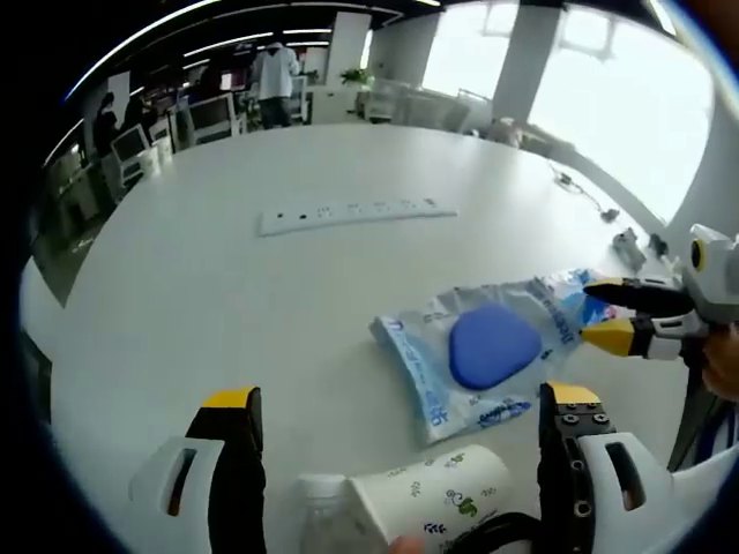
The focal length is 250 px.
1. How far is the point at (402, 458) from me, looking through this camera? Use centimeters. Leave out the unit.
14.2
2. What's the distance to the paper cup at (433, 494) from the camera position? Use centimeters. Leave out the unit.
8.5
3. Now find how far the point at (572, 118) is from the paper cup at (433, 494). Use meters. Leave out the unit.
2.674
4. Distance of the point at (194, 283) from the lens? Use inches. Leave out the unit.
8.0
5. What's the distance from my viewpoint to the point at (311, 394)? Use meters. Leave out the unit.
0.164
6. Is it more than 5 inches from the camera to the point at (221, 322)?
Yes.
